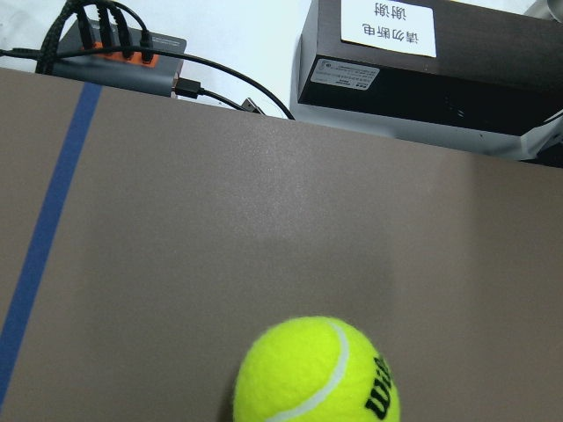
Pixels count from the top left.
Pick the farther one: pixel <387, 149> or pixel <60, 279>. -> pixel <387, 149>
Where along the depth axis is the black box at pixel <432, 61>, counting from the camera, in centimeters? Leave out the unit. -> 32.7
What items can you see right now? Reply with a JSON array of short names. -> ["tennis ball", "cable hub", "black cables", "black box", "white paper label", "blue stripe"]
Quick check: how far is the black box at pixel <432, 61> from pixel <60, 279>, in centimeters? Leave out the unit. -> 30.4
Which is more close to camera, pixel <470, 327> or pixel <342, 396>? -> pixel <342, 396>
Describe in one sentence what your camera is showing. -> A bright yellow-green tennis ball rests on a brownish-grey surface with a blue stripe on the left, and behind it are a small grey hub with black cables plugged in and a black box with a white paper label.
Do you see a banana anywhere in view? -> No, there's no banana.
